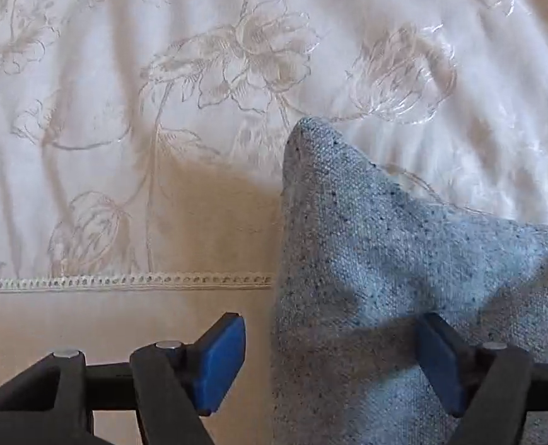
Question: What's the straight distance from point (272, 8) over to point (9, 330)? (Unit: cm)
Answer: My estimate is 20.7 centimeters.

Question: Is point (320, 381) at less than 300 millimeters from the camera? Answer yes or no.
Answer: Yes

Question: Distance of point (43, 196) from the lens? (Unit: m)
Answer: It's roughly 0.211 meters from the lens.

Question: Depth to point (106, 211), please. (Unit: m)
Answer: Roughly 0.200 meters.

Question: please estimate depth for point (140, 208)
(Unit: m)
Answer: Roughly 0.197 meters.

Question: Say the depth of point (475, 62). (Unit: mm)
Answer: 189 millimeters.

